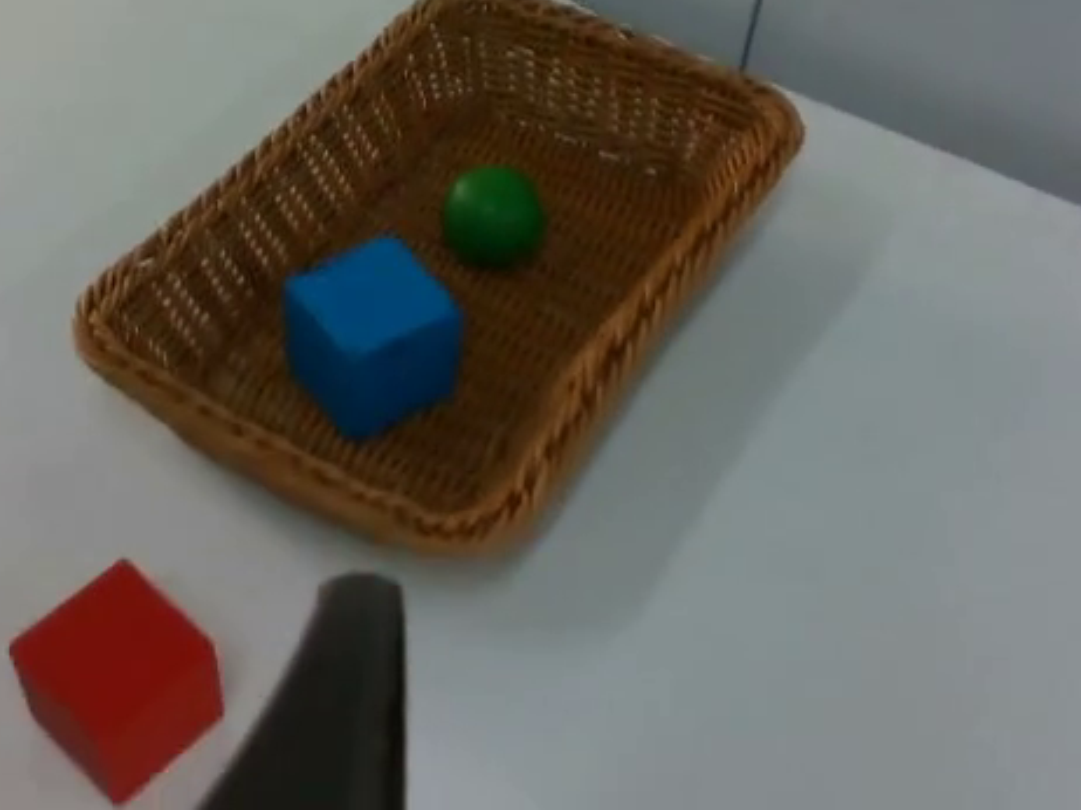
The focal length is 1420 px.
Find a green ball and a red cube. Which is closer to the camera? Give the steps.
Green ball: at (492, 214), depth ≈ 60.3 cm
Red cube: at (118, 670), depth ≈ 45.6 cm
Comparison: 45.6 < 60.3
Closer: red cube
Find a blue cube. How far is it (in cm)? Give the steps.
Position in the image: (370, 319)
Edges: (334, 259), (411, 412)
Size in the image = sqrt((411 - 334)^2 + (412 - 259)^2) = 171 px
Actual size ≈ 6.8 cm
Depth = focal length * actual size / size in the image = 1420 * 6.8 / 171 = 56.5 cm
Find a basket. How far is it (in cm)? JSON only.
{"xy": [651, 148], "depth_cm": 67.0}
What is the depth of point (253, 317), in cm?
60.7
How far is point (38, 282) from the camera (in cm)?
64.4
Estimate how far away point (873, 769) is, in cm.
48.4
